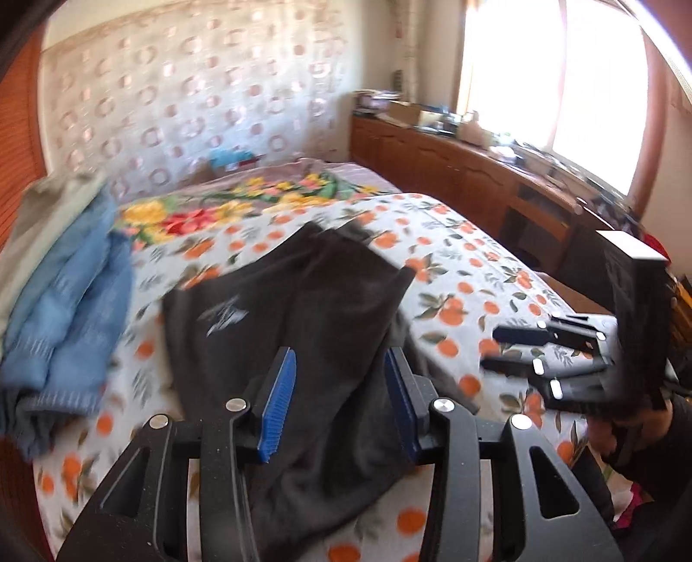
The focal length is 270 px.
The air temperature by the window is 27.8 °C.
- What's the z-distance of the spot at pixel 415,215 from the camera, in mm? Return JSON.
- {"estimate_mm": 423}
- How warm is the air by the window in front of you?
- 27.8 °C
- Which one is closer to the lens, the floral blanket located at 225,207 or the spot at pixel 394,98, in this image? Return JSON.
- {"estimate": "floral blanket located at 225,207"}
- Need to know the nearer one: the small pale logo located at 225,320 or the spot located at 454,168. Return JSON.
- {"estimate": "small pale logo"}
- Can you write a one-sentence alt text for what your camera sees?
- A dark garment lies on a fruit-patterned sheet in front of a robot gripper, with folded denim to the left and a bright window to the right.
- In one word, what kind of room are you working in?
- bedroom
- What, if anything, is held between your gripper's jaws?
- nothing
